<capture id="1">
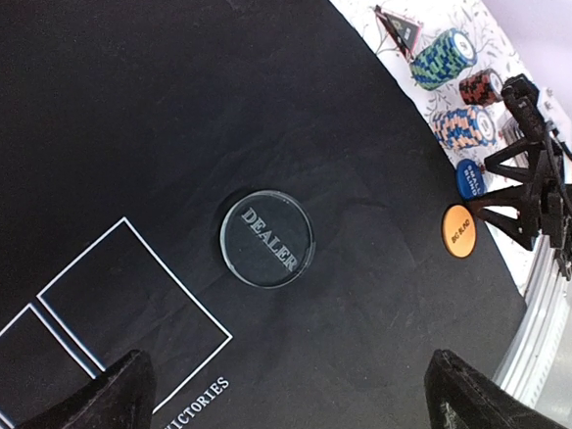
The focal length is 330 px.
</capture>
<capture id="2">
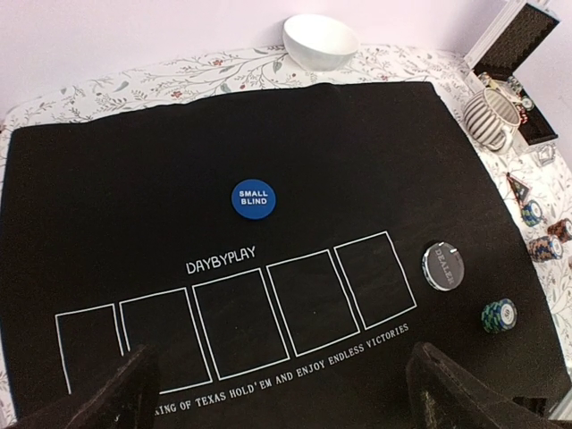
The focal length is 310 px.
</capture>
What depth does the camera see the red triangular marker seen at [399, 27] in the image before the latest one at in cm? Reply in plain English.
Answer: The red triangular marker seen at [399, 27] in the image before the latest one appears at a camera distance of 29.1 cm.
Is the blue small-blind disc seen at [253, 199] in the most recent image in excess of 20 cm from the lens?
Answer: yes
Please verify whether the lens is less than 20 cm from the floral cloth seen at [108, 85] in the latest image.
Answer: no
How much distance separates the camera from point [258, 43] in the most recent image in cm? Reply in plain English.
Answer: The camera is separated from point [258, 43] in the most recent image by 45.6 cm.
